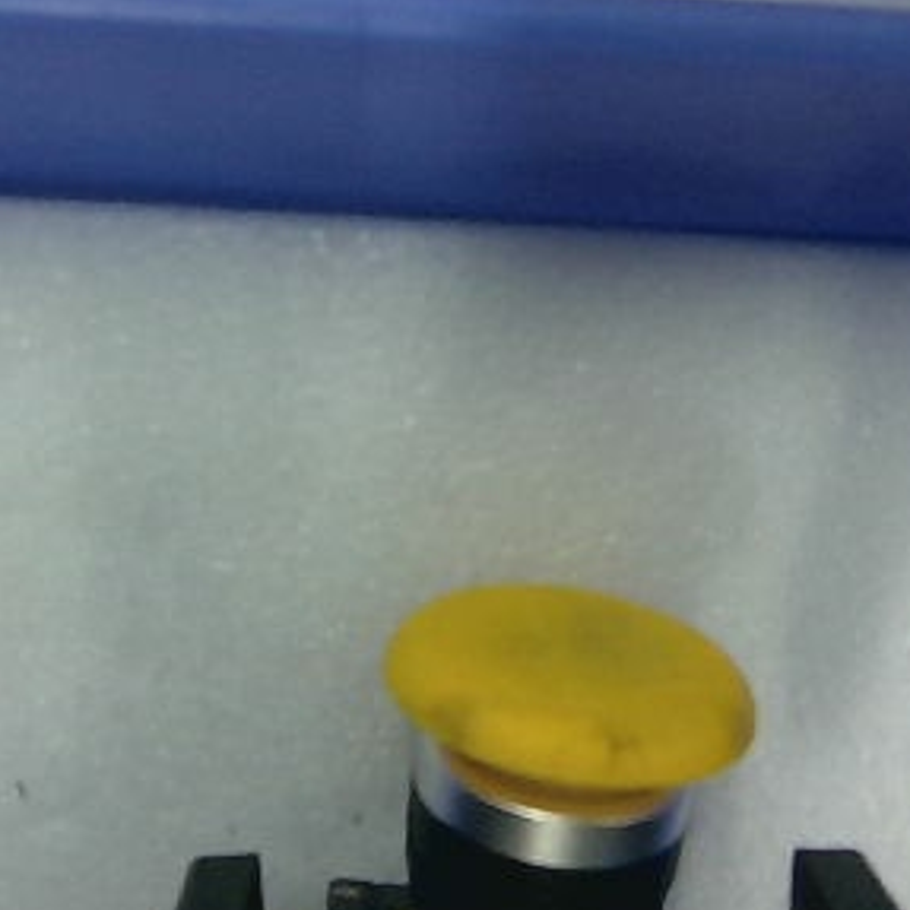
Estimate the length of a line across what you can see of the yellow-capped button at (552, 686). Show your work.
Physical size ≈ 3.7 cm
Edges: (387, 659), (753, 720)
Size in pixels = √((753 − 387)² + (720 − 659)²) = 371 px
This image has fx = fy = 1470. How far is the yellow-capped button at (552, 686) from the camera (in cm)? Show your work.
Distance = focal length × physical size ÷ size in pixels = 1470 × 3.7 ÷ 371 = 14.7 cm
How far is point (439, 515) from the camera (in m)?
0.171
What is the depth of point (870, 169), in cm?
15.0
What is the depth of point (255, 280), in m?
0.165
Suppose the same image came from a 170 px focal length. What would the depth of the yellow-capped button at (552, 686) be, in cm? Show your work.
Distance = focal length × physical size ÷ size in pixels = 170 × 3.7 ÷ 371 = 1.7 cm
